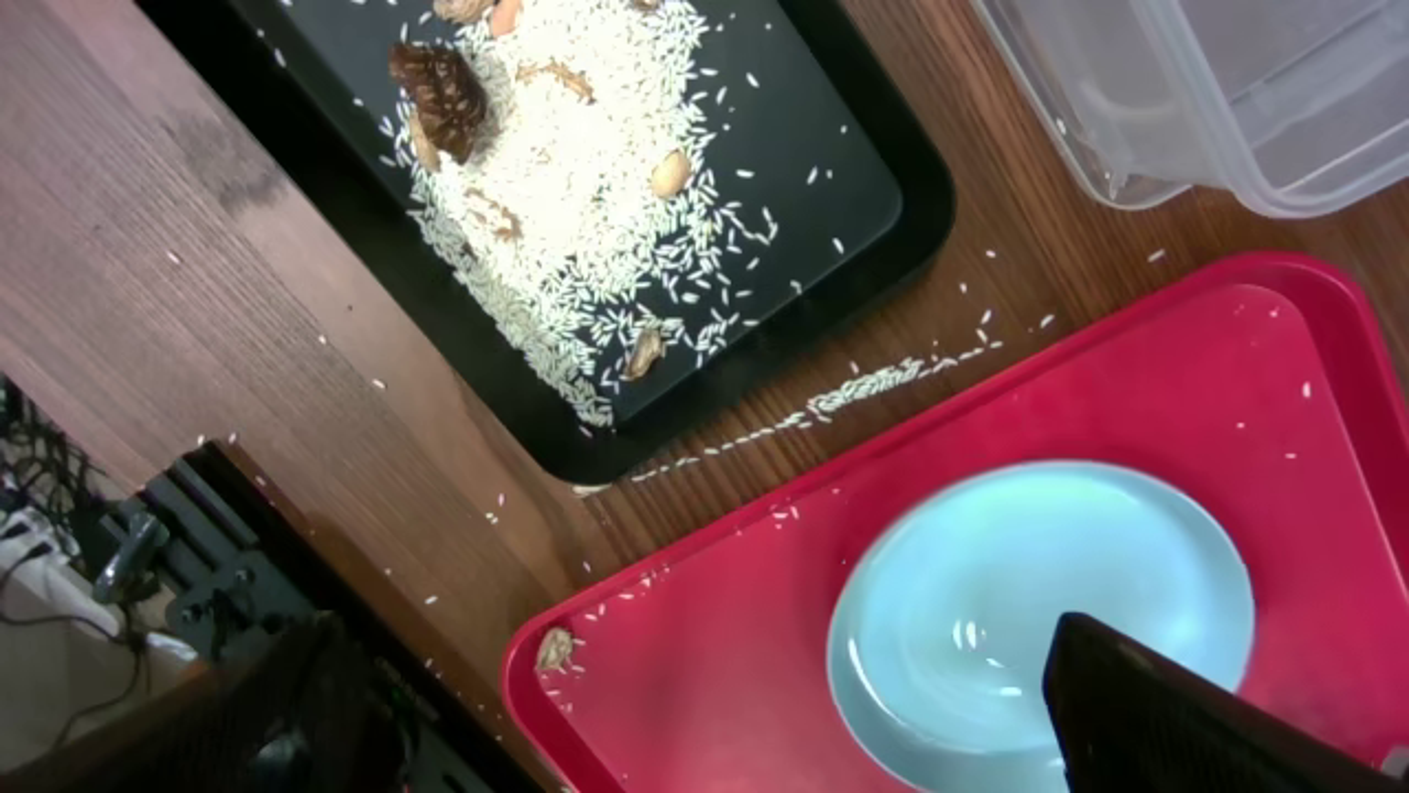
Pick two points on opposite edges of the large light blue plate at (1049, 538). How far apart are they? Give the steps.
True size ≈ 18.8 cm
Edges: (853, 730), (1210, 516)
Size in pixels = sqrt((1210 - 853)^2 + (730 - 516)^2) = 416 px
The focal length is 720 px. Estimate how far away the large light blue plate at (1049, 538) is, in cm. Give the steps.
Depth = focal length * true size / size in pixels = 720 * 18.8 / 416 = 32.5 cm
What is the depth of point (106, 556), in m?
0.33
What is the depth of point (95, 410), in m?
0.33
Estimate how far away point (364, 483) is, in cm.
33.4
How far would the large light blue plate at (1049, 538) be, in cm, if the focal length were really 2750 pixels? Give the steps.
Depth = focal length * true size / size in pixels = 2750 * 18.8 / 416 = 124.3 cm
